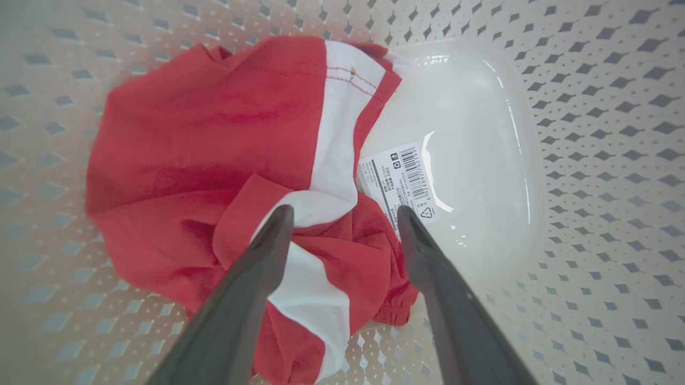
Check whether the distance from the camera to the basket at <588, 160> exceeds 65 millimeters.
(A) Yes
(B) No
A

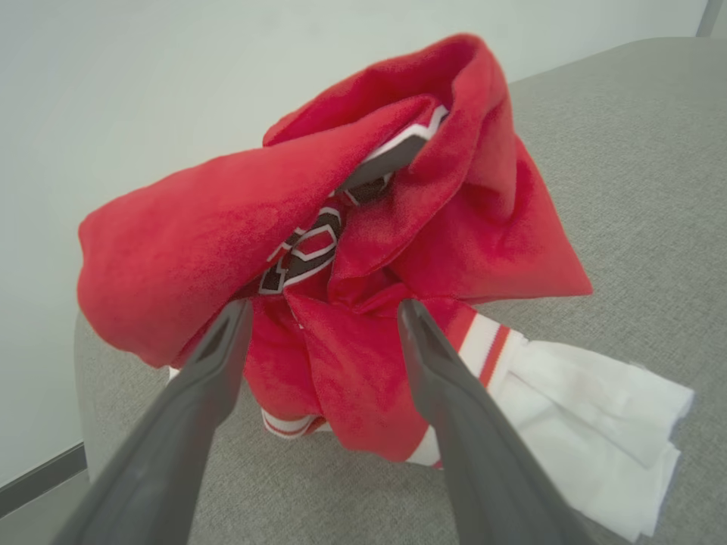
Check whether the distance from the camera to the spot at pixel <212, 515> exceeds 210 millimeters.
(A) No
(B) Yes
A

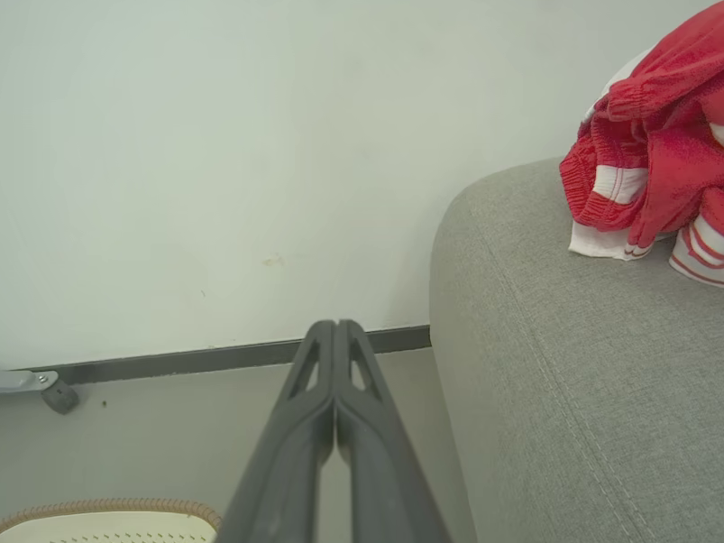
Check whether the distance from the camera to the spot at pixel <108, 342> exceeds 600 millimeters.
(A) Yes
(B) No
A

